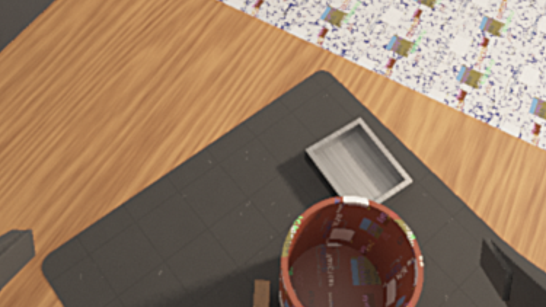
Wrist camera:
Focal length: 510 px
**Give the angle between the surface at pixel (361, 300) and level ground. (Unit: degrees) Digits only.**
0

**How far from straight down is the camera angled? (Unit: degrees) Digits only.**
26

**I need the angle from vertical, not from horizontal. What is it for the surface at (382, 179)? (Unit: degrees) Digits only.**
89

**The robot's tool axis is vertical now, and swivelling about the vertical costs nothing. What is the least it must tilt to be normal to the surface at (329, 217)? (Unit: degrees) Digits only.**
90

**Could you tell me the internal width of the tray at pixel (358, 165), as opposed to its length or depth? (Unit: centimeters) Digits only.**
5

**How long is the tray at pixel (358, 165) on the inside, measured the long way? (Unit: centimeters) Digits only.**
6

